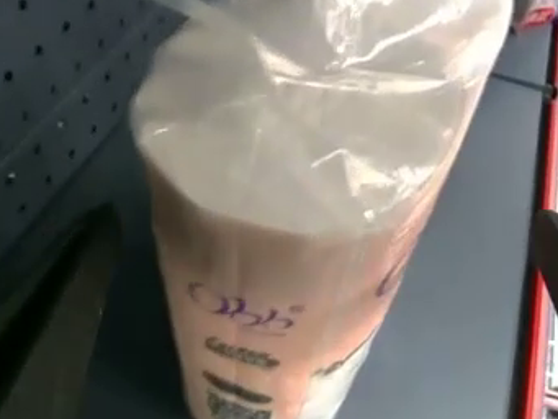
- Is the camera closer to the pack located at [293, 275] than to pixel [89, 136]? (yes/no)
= yes
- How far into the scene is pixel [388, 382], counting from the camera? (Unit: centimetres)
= 26.0
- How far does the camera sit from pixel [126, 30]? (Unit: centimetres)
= 36.1
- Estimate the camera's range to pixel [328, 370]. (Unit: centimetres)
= 16.1
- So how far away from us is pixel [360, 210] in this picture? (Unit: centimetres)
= 10.8
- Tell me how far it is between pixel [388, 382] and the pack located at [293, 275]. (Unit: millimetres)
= 167
